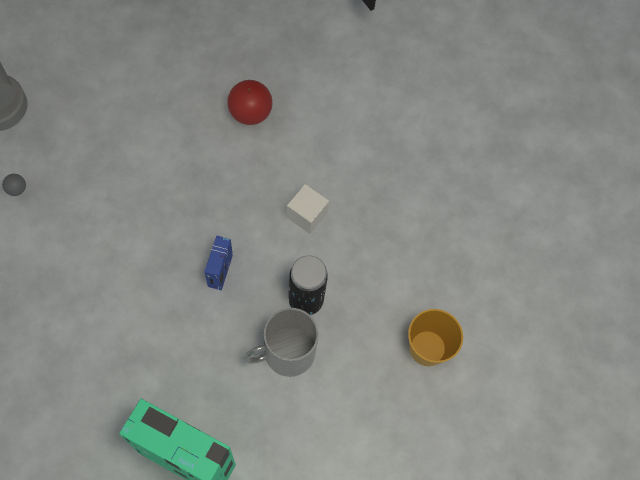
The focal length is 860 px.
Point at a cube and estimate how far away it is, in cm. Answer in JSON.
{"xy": [307, 208], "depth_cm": 149.9}
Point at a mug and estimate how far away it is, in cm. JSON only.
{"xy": [287, 342], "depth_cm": 145.9}
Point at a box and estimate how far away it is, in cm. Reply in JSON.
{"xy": [176, 444], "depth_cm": 119.7}
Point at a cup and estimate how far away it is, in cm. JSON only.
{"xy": [434, 337], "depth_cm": 147.5}
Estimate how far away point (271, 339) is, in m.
1.460
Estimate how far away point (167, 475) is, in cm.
137.3
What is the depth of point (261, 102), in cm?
155.8
